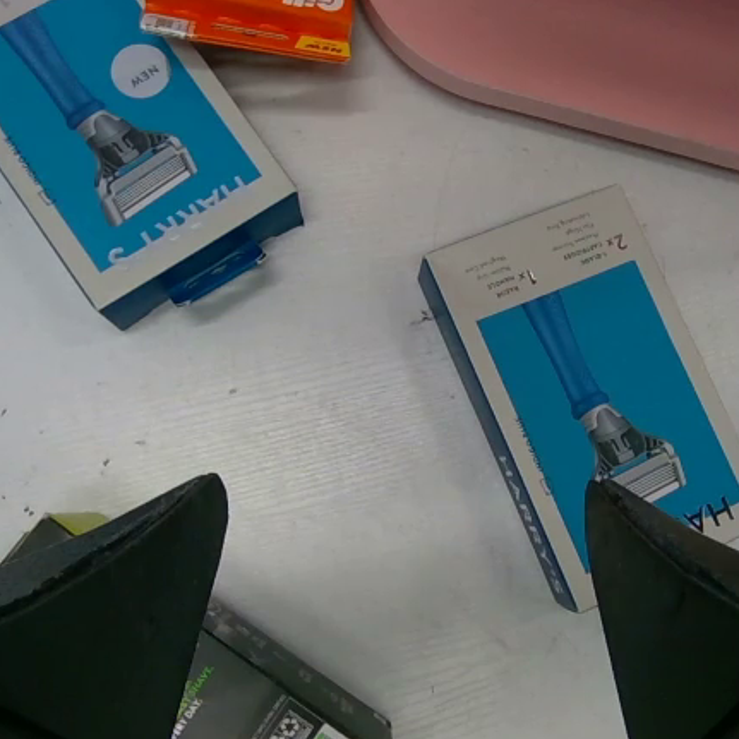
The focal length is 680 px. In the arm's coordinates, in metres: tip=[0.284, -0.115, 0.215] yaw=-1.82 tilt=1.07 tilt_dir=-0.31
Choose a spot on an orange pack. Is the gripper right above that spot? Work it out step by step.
Orange pack: pixel (306, 26)
Spot straight below the gripper: (381, 513)
Gap right in the picture ≈ -0.044 m
Gap up in the picture ≈ 0.237 m
Picture right, in the arm's axes = (cos(yaw), sin(yaw)) = (cos(-1.82), sin(-1.82)) = (-0.247, -0.969)
Picture up, in the arm's axes = (-sin(yaw), cos(yaw)) = (0.969, -0.247)
Move = gap right * picture right + gap up * picture up = -0.044 * (-0.247, -0.969) + 0.237 * (0.969, -0.247) = (0.241, -0.016) m
New position = tip + move = (0.284, -0.115) + (0.241, -0.016) = (0.525, -0.131) m
Length of the move = sqrt(0.241^2 + (-0.016)^2) = 0.242 m
Lined up (within 0.02 m)? 0.242 >= 0.02, so no
